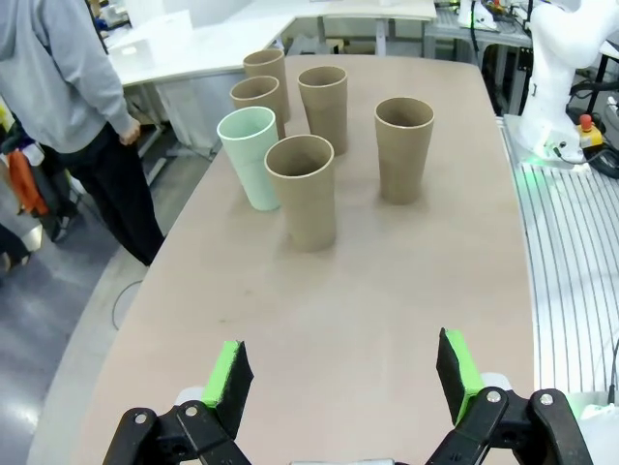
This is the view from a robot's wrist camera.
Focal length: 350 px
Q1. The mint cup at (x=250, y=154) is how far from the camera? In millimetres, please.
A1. approx. 495 mm

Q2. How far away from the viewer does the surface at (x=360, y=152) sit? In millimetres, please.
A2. approx. 671 mm

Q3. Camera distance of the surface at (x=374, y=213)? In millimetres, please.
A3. approx. 567 mm

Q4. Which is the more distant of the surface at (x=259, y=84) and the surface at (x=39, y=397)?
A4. the surface at (x=39, y=397)

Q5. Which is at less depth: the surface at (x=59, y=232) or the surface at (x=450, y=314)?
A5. the surface at (x=450, y=314)

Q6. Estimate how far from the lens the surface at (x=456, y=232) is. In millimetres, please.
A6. approx. 521 mm

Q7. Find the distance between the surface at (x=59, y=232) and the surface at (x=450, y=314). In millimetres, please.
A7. approx. 2501 mm

